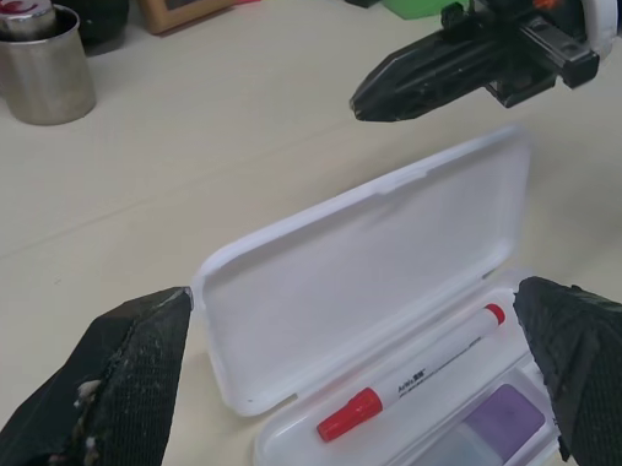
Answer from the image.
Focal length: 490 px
Operator: Find the distance between the spot at pixel 379,329 and the camera.
Robot: 26.6 cm.
Operator: the depth at the spot at pixel 506,373?
Robot: 25.7 cm.
Operator: depth of the spot at pixel 345,426
Robot: 22.1 cm.
Operator: Along the viewing direction, how far away is the spot at pixel 614,20?
Robot: 19.9 cm.
Operator: Let me know the depth of the spot at pixel 212,429.
Robot: 22.8 cm.
Operator: Need to know the nearer one: the spot at pixel 20,104 or the spot at pixel 468,290.
Robot: The spot at pixel 468,290.
Operator: I want to know how far the spot at pixel 212,429 is from the spot at pixel 345,426.
Robot: 6.3 cm.
